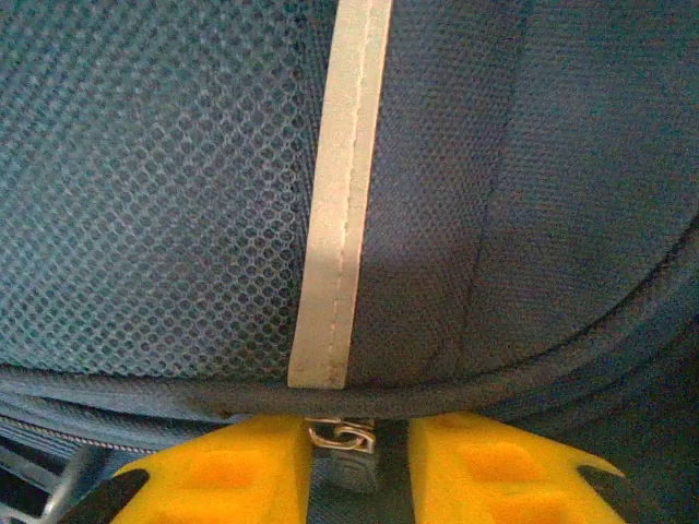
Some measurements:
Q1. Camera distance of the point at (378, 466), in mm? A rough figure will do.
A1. 90 mm

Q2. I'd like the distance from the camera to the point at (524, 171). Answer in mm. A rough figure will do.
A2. 78 mm

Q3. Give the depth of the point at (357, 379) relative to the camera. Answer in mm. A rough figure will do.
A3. 78 mm

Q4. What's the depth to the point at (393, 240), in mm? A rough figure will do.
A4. 71 mm

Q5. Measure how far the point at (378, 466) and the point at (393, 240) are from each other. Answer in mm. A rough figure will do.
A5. 50 mm

